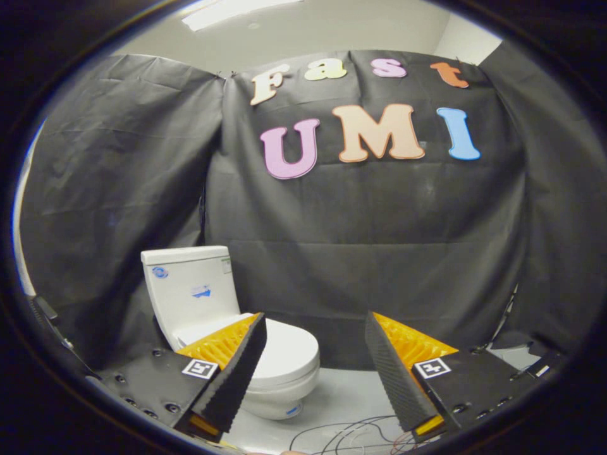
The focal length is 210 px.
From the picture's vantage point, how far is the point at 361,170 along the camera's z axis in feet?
2.408

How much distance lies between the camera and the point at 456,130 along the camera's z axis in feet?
1.903

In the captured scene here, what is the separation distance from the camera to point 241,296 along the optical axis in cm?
94.7

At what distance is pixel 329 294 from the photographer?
2.612ft

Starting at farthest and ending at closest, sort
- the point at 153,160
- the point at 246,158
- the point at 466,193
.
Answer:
the point at 246,158, the point at 153,160, the point at 466,193

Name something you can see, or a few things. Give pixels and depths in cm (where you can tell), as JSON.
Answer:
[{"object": "floor", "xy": [343, 398]}, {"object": "toilet", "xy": [281, 350], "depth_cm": 42.9}, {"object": "loose cables", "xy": [355, 436]}]

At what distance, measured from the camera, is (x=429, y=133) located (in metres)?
0.625

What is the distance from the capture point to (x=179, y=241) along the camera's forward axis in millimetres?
859

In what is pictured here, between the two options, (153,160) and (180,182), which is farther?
(180,182)

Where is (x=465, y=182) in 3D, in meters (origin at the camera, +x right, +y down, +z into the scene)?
(0.613, -0.210, 0.597)

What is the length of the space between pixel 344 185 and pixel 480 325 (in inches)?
37.01

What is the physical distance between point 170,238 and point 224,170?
1.509ft

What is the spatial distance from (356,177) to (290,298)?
0.638m

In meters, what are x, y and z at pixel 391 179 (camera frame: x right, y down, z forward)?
(0.321, -0.206, 0.697)

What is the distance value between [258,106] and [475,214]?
3.788 ft

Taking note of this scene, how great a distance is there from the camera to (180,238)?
865 mm

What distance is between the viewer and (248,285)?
3.055 feet

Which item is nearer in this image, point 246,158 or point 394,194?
point 394,194
